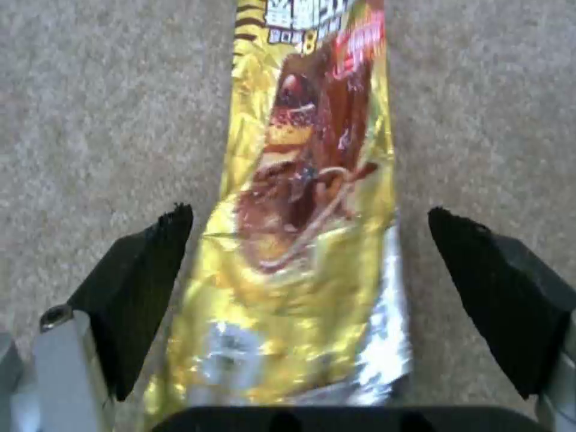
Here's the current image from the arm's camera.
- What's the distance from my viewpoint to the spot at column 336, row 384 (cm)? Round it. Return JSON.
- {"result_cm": 11}
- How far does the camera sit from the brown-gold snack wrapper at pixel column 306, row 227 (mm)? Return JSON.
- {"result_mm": 121}
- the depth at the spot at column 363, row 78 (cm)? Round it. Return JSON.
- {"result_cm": 14}
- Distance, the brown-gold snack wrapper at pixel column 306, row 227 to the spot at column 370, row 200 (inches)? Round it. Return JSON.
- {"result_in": 1}
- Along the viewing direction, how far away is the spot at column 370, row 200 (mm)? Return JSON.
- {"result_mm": 125}
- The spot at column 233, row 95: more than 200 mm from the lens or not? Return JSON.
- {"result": false}
